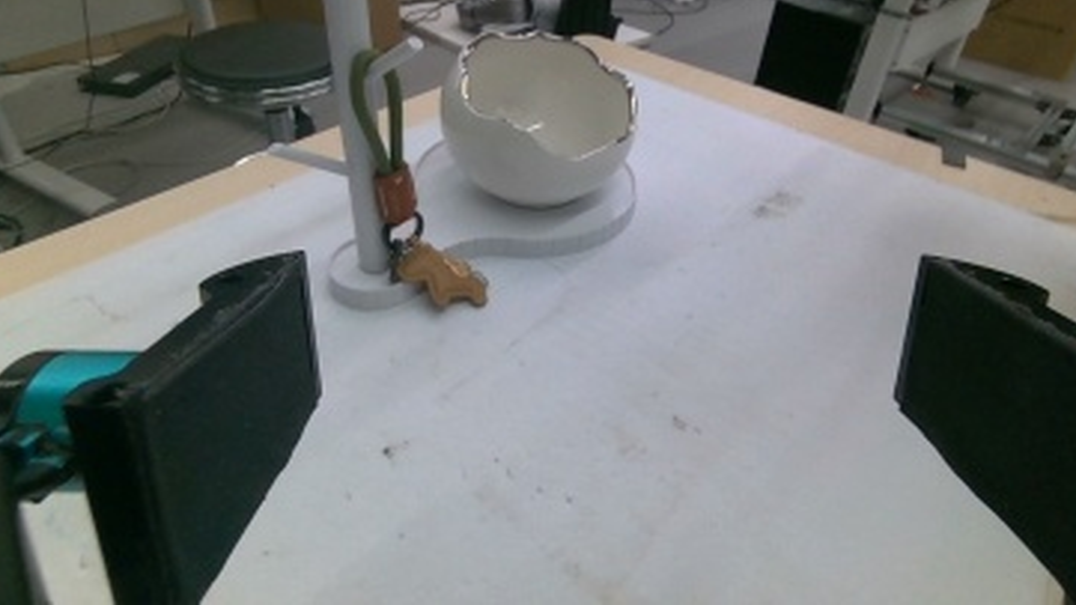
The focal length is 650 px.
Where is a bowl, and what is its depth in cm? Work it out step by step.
Position in the image: (540, 108)
Edge pixels: (442, 120), (633, 120)
Size in the image = 633 - 442 = 191 px
Actual size ≈ 13.2 cm
Depth = focal length * actual size / size in the image = 650 * 13.2 / 191 = 44.9 cm
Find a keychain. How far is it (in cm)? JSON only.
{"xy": [421, 266], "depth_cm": 38.8}
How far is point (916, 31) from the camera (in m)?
1.921
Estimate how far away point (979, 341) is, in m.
0.077
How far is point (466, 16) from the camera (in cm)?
255.1
